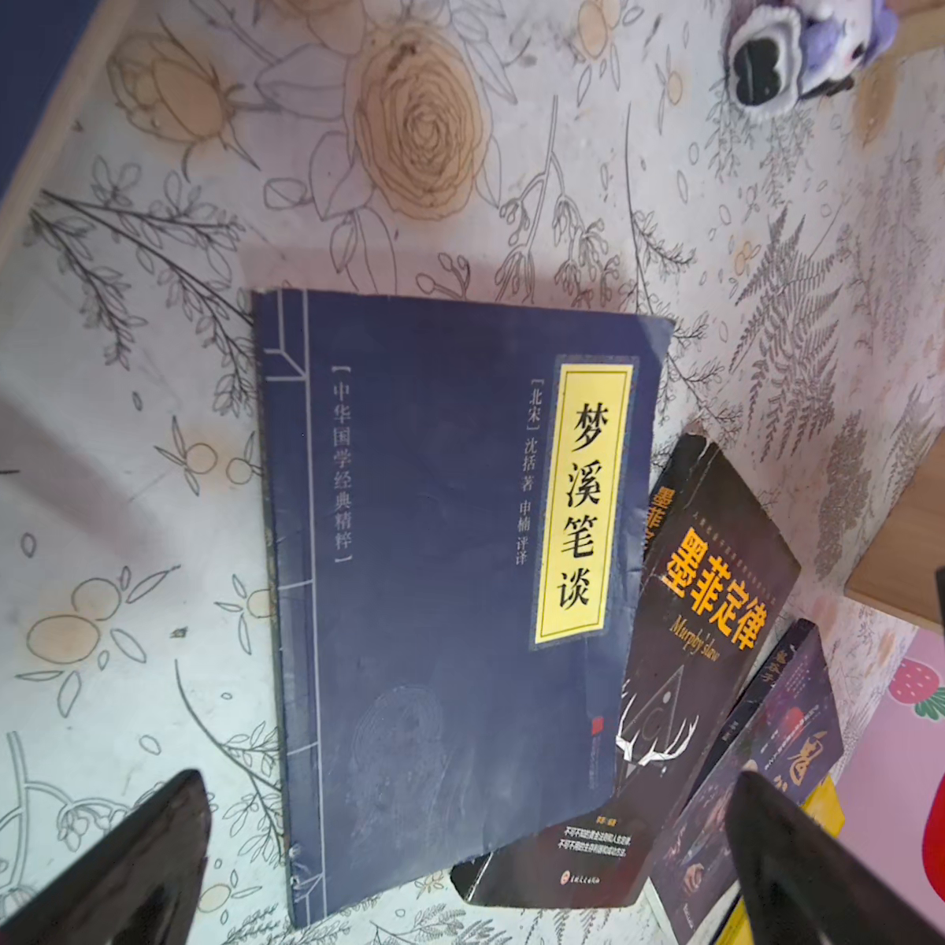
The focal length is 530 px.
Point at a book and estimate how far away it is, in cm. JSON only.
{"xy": [457, 424], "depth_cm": 14.8}
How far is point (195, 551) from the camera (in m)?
0.13
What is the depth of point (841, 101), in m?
0.24
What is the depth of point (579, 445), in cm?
17.4
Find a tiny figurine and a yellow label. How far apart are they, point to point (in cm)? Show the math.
Tiny figurine: at (799, 47), depth ≈ 17.0 cm
Yellow label: at (589, 415), depth ≈ 17.3 cm
Gap across the image ≈ 13.0 cm
Depth gap = 17.3 - 17.0 = 0.3 cm
Distance = √(gap across the image² + depth gap²) = √(13.0² + 0.3²) = 13.0 cm
